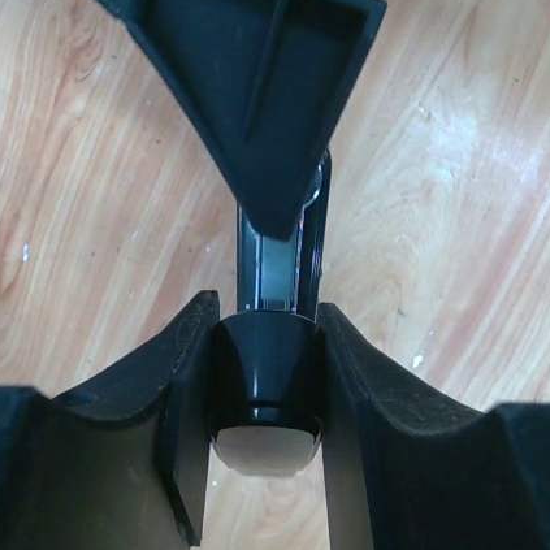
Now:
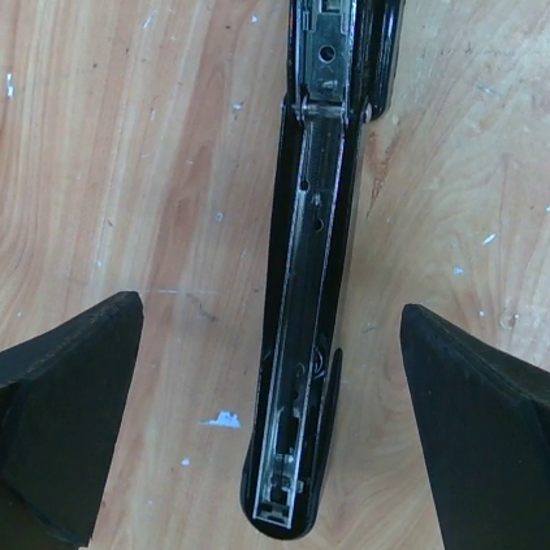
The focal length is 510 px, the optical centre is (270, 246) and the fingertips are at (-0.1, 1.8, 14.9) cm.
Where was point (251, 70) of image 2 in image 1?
[202, 281]
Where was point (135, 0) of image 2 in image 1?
[129, 218]
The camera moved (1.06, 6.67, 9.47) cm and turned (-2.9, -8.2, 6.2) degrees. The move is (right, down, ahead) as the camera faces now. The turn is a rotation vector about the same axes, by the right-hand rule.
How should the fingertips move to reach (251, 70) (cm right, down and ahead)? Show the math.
Match in image 1: (202, 281)
Lens distortion: small
Corrected for the turn = (202, 281) rotated by (2.9, 8.2, -6.2) degrees = (278, 258)
Disparity in y = 258 - 70 = 188 px
Pixels from centre = 258 - 246 = 12 px
Depth = (focal length × move down - pixels from centre × move ahead) / disparity = (510 × 6.67 - 12 × 9.47) / 188 = (3401.7 - 113.64) / 188 = 3288.06 / 188 = 17.5 cm
Right of the camera = (x - centre x) × depth / focal length = (251 - 270) × 17.5 / 510 = -0.7 cm
Down from the camera = (y - centre y) × depth / focal length = (70 - 246) × 17.5 / 510 = -6.0 cm
From the fingertips = (right, down, depth) - fingertips = (-0.7, -6.0, 17.5) - (-0.1, 1.8, 14.9) = (-0.6, -7.8, 2.6) cm
Between the fingers? no
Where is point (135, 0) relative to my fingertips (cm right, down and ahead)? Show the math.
Match in image 1: (129, 218)
Lens distortion: small
Corrected for the turn = (129, 218) rotated by (2.9, 8.2, -6.2) degrees = (201, 204)
Disparity in y = 204 - 0 = 204 px
Pixels from centre = 204 - 246 = -42 px
Depth = (focal length × move down - pixels from centre × move ahead) / disparity = (510 × 6.67 - (-42) × 9.47) / 204 = (3401.7 - (-397.74)) / 204 = 3799.44 / 204 = 18.6 cm
Right of the camera = (x - centre x) × depth / focal length = (135 - 270) × 18.6 / 510 = -4.9 cm
Down from the camera = (y - centre y) × depth / focal length = (0 - 246) × 18.6 / 510 = -9.0 cm
From the fingertips = (right, down, depth) - fingertips = (-4.9, -9.0, 18.6) - (-0.1, 1.8, 14.9) = (-4.8, -10.8, 3.7) cm
Between the fingers? no
